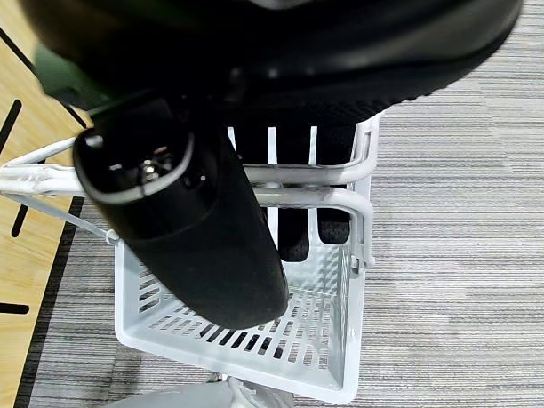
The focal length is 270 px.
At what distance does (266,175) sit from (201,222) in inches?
1.76

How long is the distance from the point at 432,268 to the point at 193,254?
2.263 feet

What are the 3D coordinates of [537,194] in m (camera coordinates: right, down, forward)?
(0.675, -0.025, 0.675)

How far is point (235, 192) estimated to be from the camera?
0.07m

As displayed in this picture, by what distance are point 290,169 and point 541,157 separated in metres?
0.95

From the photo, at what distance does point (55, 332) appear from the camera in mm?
621

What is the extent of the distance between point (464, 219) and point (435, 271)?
0.16m

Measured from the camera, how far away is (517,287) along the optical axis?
1.930ft

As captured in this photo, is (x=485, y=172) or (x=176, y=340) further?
(x=485, y=172)

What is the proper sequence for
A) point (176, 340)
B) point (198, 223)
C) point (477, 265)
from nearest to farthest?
point (198, 223), point (176, 340), point (477, 265)

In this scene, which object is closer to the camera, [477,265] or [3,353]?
[3,353]

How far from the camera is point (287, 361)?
309 millimetres

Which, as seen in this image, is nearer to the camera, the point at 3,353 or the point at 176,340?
the point at 176,340

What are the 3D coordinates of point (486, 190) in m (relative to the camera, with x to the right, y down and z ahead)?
(0.554, -0.034, 0.691)

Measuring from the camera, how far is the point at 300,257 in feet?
0.43

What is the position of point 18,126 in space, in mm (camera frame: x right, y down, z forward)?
(-488, -149, 513)

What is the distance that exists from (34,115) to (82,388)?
59.1 cm

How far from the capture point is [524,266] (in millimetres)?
605

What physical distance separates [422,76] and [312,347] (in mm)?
353

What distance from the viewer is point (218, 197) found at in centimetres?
6.4

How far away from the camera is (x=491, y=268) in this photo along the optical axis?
61.1 centimetres

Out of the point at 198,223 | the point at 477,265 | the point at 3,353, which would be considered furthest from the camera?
the point at 477,265

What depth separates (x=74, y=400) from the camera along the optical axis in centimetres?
56.6
